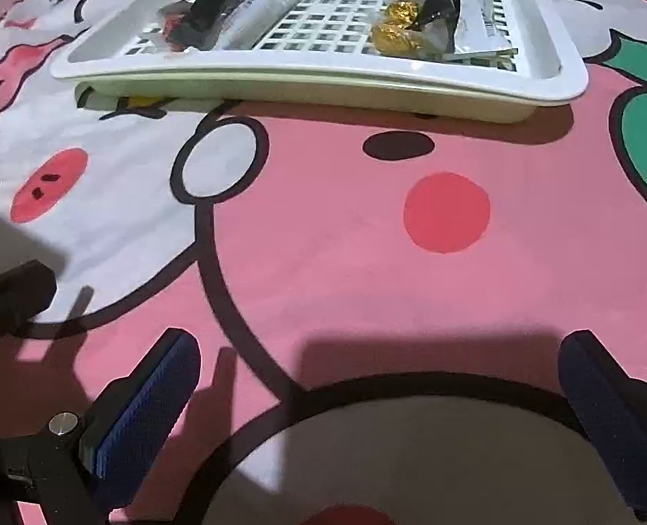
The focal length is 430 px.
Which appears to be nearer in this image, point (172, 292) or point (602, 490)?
point (602, 490)

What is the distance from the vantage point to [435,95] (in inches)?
7.00

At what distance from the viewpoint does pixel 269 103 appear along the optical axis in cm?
21.9

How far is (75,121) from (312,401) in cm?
22.8

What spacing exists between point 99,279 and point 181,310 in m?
0.04

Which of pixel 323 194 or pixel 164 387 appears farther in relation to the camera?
pixel 323 194

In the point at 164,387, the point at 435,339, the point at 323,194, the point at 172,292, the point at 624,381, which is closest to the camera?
the point at 624,381

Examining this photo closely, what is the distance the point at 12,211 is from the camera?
195mm

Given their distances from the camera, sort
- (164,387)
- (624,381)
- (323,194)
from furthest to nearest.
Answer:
(323,194) > (164,387) > (624,381)

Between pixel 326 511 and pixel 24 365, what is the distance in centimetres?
12.9

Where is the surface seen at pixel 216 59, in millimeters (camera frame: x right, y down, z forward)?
(-53, -94, 183)

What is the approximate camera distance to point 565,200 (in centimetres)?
16.3

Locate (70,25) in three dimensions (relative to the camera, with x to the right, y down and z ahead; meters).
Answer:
(-0.277, -0.234, 0.346)

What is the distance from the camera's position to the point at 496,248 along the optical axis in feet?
0.51

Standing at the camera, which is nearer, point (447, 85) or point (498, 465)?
point (498, 465)

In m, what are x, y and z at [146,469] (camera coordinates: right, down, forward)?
(-0.041, 0.048, 0.085)

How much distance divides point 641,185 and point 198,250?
20.4 cm

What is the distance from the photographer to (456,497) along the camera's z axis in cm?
10.8

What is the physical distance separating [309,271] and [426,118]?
0.339 feet

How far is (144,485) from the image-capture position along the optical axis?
0.12m

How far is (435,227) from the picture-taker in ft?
0.53

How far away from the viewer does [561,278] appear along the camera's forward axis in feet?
0.47
